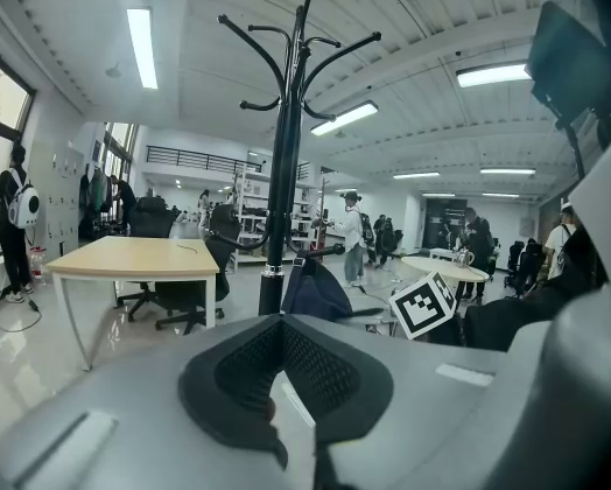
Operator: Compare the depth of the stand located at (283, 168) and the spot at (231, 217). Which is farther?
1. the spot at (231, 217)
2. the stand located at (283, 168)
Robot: 1.
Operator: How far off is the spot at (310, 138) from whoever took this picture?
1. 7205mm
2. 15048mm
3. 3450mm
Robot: 3.
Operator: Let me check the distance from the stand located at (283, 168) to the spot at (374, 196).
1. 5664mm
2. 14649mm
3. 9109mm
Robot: 1.
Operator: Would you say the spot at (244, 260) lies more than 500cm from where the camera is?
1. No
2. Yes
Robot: 1.
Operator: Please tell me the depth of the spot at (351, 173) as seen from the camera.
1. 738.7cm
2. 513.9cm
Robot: 2.
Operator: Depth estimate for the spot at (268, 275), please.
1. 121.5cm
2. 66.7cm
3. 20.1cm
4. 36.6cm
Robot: 4.
